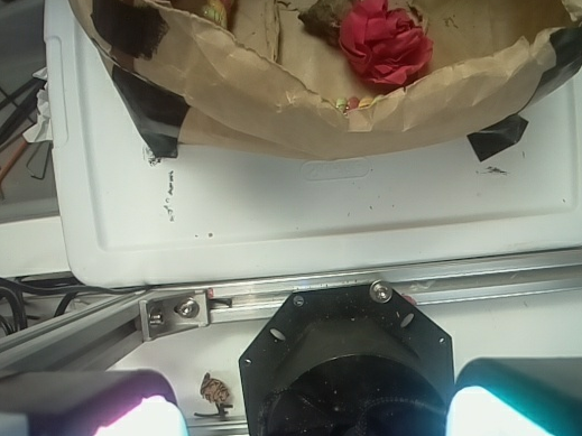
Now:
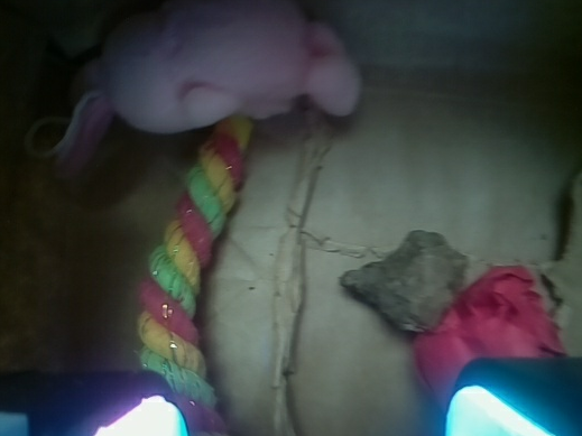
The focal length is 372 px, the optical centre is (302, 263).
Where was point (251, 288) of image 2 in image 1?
[253, 33]
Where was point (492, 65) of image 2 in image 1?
out of view
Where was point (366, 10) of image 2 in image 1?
out of view
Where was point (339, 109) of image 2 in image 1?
out of view
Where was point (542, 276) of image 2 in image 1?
[410, 6]
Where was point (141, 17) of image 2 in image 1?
out of view
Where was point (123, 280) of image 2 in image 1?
hidden
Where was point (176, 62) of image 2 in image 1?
out of view
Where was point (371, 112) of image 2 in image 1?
out of view
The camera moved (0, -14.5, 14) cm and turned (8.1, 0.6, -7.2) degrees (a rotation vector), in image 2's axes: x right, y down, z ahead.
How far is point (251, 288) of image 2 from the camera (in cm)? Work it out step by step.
Same point in image 1: (253, 33)
Lens distortion: too large to triangulate
Depth by eye ≈ 15.0 cm
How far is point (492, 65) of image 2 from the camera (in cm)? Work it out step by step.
Same point in image 1: out of view, so can't triangulate
Depth by eye ≈ 14.6 cm
